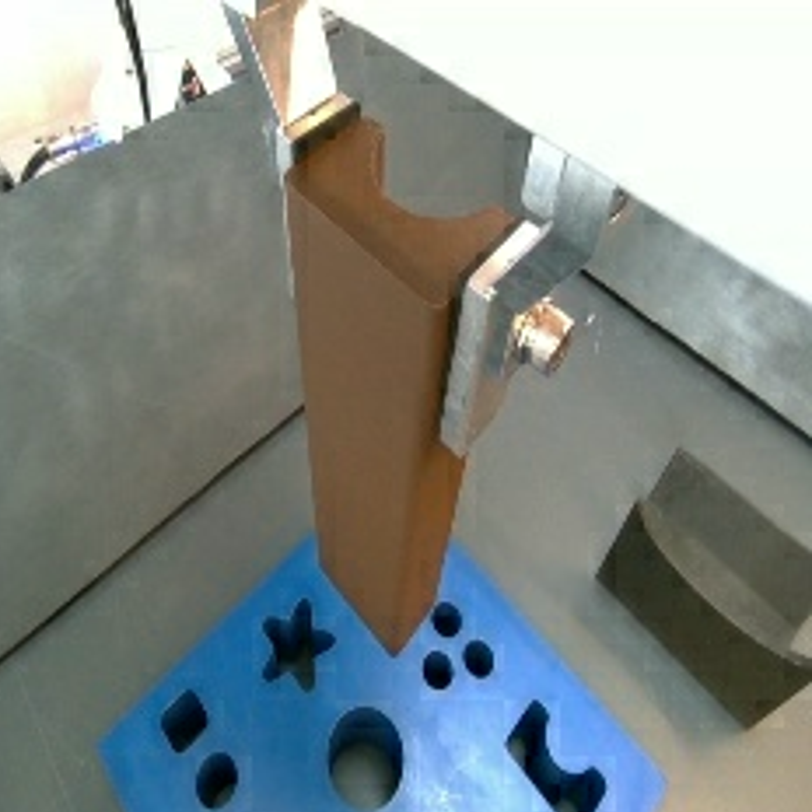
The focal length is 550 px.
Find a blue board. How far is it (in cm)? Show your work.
Location: (477, 747)
Opposite edges: (127, 717), (607, 717)
Apparent span = 607 - 127 = 480 px
Actual span ≈ 27.5 cm
Depth = focal length · actual span / apparent span = 550 · 27.5 / 480 = 31.5 cm
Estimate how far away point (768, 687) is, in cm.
33.3
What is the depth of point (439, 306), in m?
0.111
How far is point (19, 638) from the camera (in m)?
0.376
